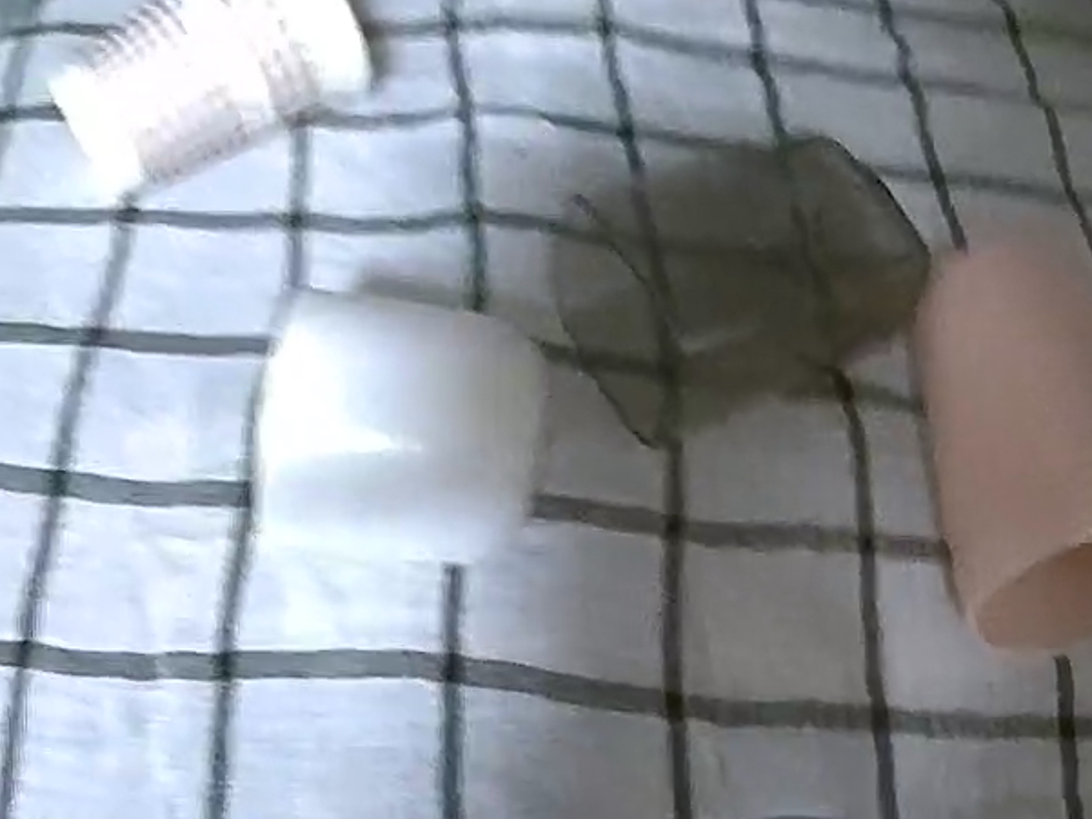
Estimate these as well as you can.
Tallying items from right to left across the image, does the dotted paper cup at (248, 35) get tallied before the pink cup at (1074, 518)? no
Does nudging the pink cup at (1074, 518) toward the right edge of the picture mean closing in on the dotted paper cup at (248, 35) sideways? no
